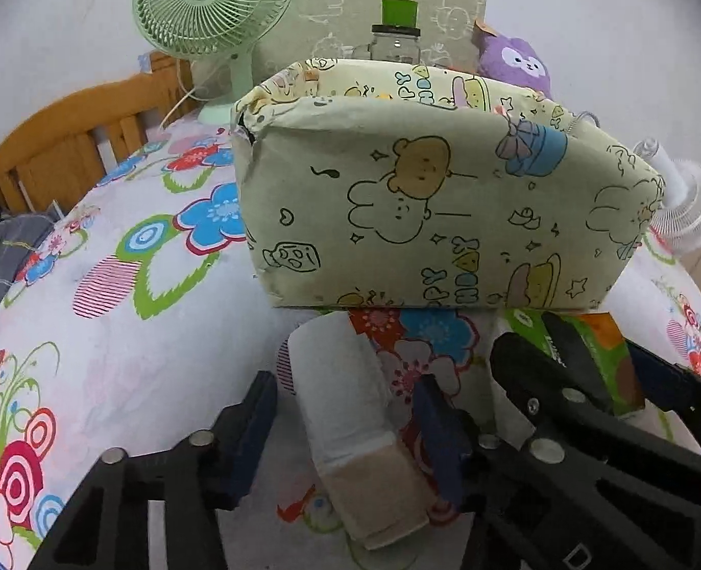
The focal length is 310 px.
What is the distance between the spot at column 283, row 470 and the spot at column 453, row 310, measured point to point? [inches]
Answer: 4.3 in.
depth of the spot at column 453, row 310
[inches]
Answer: 6.1 in.
Would you say the spot at column 153, row 233 is behind the spot at column 431, row 145, depth-wise, from the camera's view? (yes/no)
Answer: Yes.
In terms of distance from the camera, does the spot at column 465, row 418 exceed the spot at column 259, row 82? (yes/no)
Answer: No.
Estimate depth: the spot at column 283, row 470. [inches]
Answer: 3.9 in.
